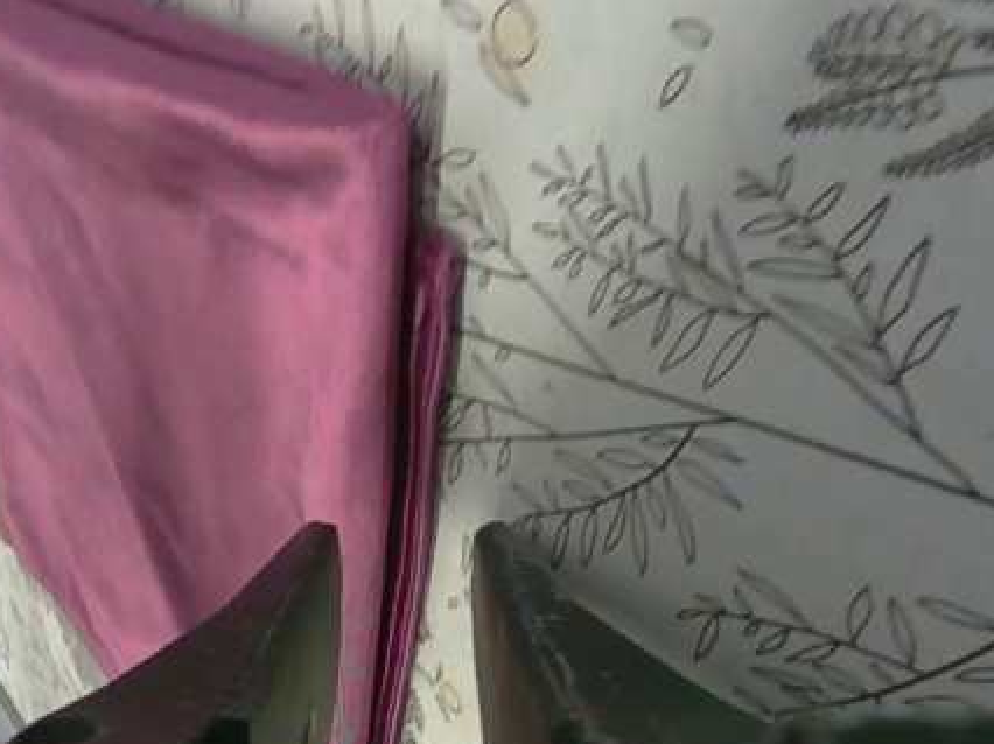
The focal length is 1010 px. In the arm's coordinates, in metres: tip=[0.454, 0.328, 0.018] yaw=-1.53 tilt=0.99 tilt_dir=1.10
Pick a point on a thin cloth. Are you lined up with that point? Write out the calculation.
Thin cloth: pixel (206, 276)
Going straight down, the gripper lands at: (469, 514)
Gap right in the picture: about -0.064 m
Gap up in the picture: about 0.024 m
Picture right, in the arm's axes = (cos(yaw), sin(yaw)) = (cos(-1.53), sin(-1.53)) = (0.041, -0.999)
Picture up, in the arm's axes = (-sin(yaw), cos(yaw)) = (0.999, 0.041)
Move = gap right * picture right + gap up * picture up = -0.064 * (0.041, -0.999) + 0.024 * (0.999, 0.041) = (0.021, 0.065) m
New position = tip + move = (0.454, 0.328) + (0.021, 0.065) = (0.475, 0.393) m
Distance to move = sqrt(0.021^2 + 0.065^2) = 0.068 m
Lined up (within 0.02 m)? 0.068 >= 0.02, so no
